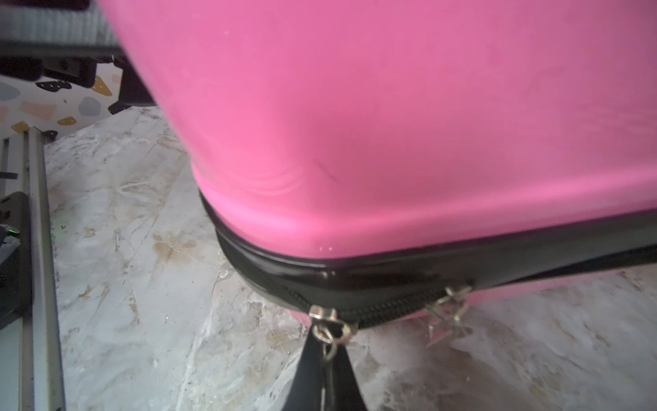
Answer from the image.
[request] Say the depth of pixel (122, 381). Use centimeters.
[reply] Roughly 18.0 cm.
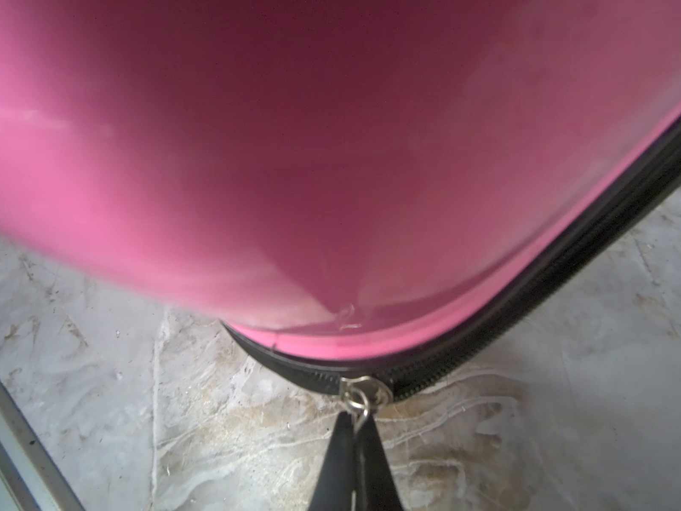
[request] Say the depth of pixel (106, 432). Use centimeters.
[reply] Roughly 20.9 cm.
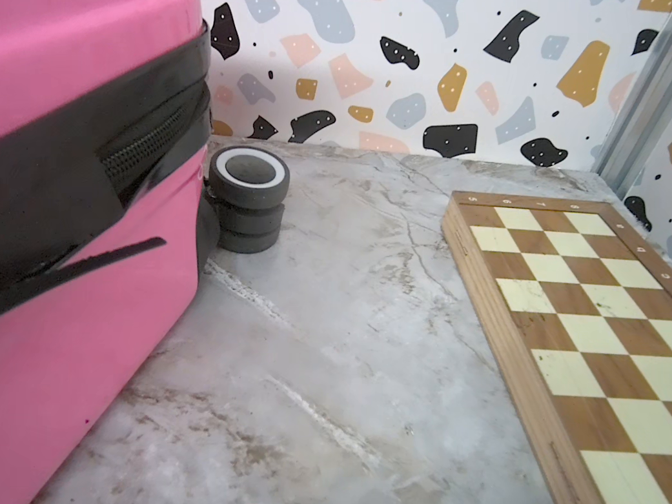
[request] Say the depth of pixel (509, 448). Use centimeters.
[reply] Roughly 21.3 cm.
